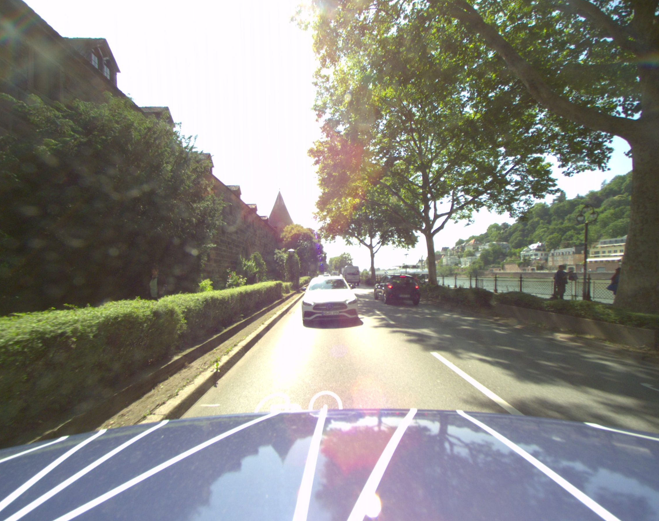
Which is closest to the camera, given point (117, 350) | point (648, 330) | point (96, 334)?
point (96, 334)

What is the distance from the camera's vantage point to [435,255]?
20.7m

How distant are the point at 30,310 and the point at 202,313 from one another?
21.3 feet

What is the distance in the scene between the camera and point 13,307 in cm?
494

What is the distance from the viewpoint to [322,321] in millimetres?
9084

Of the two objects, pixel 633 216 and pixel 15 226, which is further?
pixel 633 216

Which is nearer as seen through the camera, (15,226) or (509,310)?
(15,226)

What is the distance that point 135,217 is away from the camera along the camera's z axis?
8670 millimetres

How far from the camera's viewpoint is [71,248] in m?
7.20

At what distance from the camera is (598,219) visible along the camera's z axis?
975 centimetres

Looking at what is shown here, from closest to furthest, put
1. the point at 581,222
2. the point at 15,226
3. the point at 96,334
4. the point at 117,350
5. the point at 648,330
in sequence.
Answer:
the point at 96,334 → the point at 117,350 → the point at 648,330 → the point at 15,226 → the point at 581,222

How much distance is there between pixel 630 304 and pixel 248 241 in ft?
93.8

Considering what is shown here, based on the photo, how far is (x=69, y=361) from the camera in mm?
2361

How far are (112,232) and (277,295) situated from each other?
23.5 feet

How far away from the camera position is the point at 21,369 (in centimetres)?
200

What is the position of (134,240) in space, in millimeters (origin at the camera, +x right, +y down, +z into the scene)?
(-6622, -656, 8875)

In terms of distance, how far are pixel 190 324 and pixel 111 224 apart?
15.5ft

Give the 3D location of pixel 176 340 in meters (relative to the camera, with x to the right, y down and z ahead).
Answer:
(-2.48, 1.30, 4.15)

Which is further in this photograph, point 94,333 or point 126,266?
point 126,266

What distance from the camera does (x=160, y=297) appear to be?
7679 mm

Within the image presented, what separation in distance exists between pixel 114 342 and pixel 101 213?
4643 mm

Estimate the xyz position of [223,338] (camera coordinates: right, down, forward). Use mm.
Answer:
(-2306, 1682, 5583)

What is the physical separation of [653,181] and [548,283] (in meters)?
8.60
